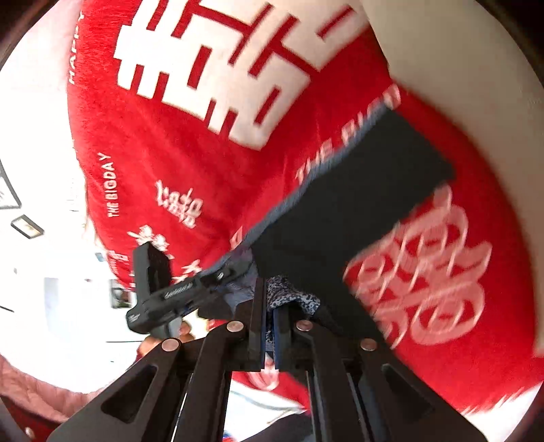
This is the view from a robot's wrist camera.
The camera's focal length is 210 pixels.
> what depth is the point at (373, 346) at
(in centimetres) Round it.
About 6 centimetres.
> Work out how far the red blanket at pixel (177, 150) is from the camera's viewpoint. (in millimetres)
About 363 millimetres.
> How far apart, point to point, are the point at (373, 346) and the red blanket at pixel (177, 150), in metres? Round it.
About 0.42 metres.
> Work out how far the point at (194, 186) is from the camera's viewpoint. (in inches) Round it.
About 18 inches.
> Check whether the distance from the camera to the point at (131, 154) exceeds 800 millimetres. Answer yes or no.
No.
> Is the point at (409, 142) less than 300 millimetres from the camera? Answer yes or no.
Yes.
